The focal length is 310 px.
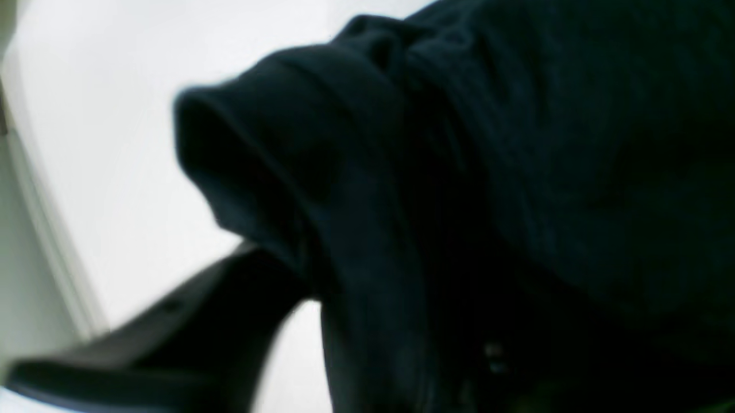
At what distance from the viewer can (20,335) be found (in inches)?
14.84

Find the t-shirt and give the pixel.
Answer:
[517, 171]
